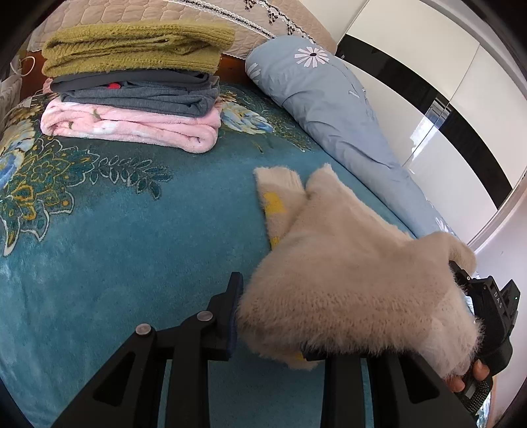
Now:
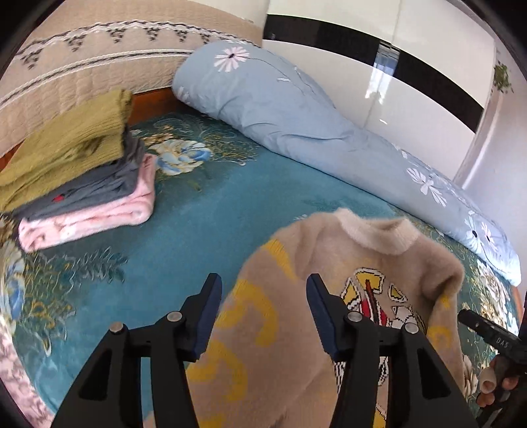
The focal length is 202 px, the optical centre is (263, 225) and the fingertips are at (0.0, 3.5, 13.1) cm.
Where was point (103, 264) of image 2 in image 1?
[136, 172]
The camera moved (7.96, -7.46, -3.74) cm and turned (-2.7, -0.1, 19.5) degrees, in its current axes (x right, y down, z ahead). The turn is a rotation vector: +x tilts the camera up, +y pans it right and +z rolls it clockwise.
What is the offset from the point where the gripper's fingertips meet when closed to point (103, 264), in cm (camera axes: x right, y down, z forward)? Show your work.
In image 1: (136, 172)
Lens distortion: too large to triangulate
Depth ≈ 22.7 cm
Right of the camera ≈ -23.6 cm
Down from the camera ≈ 5.7 cm
Offset = (right, down, depth) - fingertips = (-23.6, 5.7, 22.7) - (0.0, 3.5, 13.1) = (-23.6, 2.2, 9.6) cm
Between the fingers? no
